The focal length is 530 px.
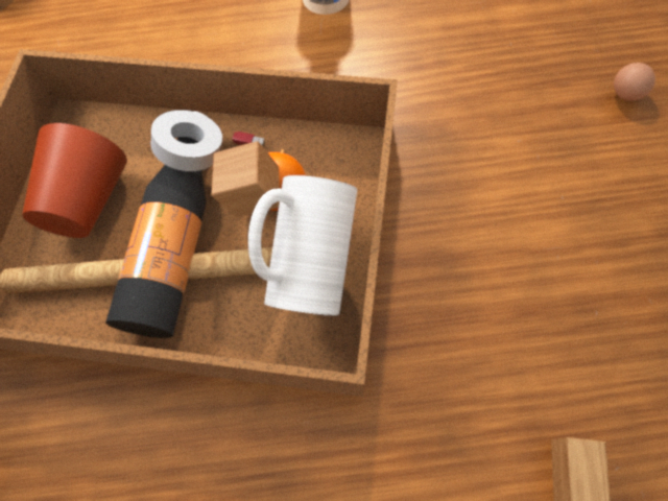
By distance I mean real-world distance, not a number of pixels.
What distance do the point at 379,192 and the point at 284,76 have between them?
0.535 ft

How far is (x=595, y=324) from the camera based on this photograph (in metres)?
0.507

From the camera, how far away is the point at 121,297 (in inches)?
18.53

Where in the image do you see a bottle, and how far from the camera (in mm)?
(160,254), 485 mm

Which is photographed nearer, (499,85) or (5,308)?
(5,308)

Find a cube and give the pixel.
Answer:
(243, 177)

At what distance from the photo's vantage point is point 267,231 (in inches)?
21.80

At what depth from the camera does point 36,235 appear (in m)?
0.562

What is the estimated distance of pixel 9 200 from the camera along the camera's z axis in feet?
1.859

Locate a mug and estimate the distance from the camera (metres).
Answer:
(305, 243), 0.434 metres

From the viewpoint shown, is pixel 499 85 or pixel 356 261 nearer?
pixel 356 261

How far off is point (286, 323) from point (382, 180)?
0.538 ft

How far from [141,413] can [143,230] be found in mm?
169

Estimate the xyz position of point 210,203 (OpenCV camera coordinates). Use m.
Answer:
(-0.132, -0.051, 0.569)

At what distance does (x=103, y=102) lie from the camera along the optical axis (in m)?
0.625

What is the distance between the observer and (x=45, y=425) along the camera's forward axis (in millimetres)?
490

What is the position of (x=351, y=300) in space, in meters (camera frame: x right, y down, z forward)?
(0.017, 0.048, 0.522)

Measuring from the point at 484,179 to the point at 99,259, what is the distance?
0.411 m

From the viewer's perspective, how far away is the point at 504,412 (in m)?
0.480
